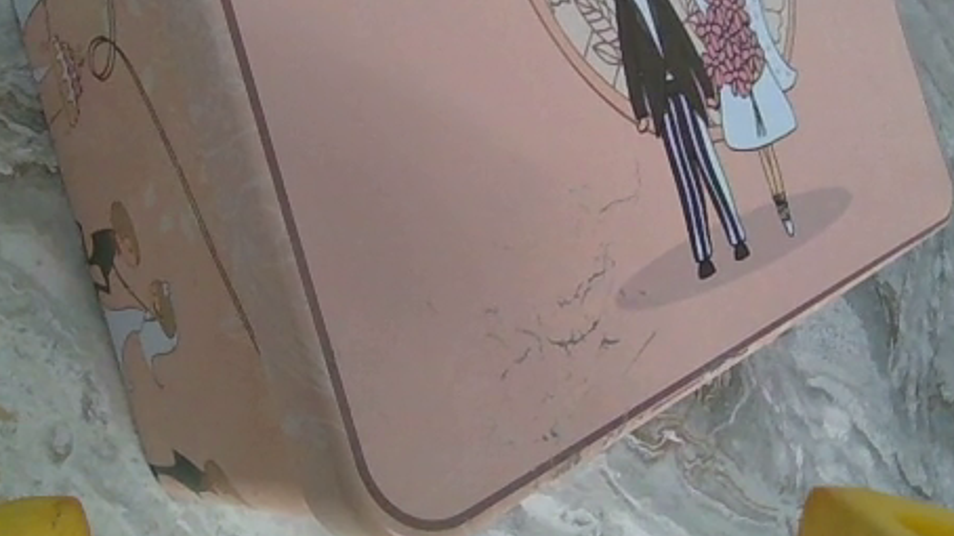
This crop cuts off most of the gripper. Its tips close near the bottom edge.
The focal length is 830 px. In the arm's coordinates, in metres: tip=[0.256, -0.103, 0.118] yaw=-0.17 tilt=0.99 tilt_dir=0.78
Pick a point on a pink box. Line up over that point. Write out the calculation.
Pink box: at (471, 64)
Going straight down, the gripper lands at: (334, 524)
Error right in the image ≈ 0.021 m
Error up in the image ≈ 0.071 m
Image right, in the arm's axes = (cos(yaw), sin(yaw)) = (cos(-0.17), sin(-0.17)) = (0.986, -0.169)
Image up, in the arm's axes = (-sin(yaw), cos(yaw)) = (0.169, 0.986)
Move = error right · image right + error up · image up = 0.021 · (0.986, -0.169) + 0.071 · (0.169, 0.986) = (0.033, 0.066) m
Goal = tip + move = (0.256, -0.103) + (0.033, 0.066) = (0.289, -0.037) m
Length of the move = √(0.033² + 0.066²) = 0.074 m
Lined up before moving (within 0.02 m)? 0.074 ≥ 0.02, so no
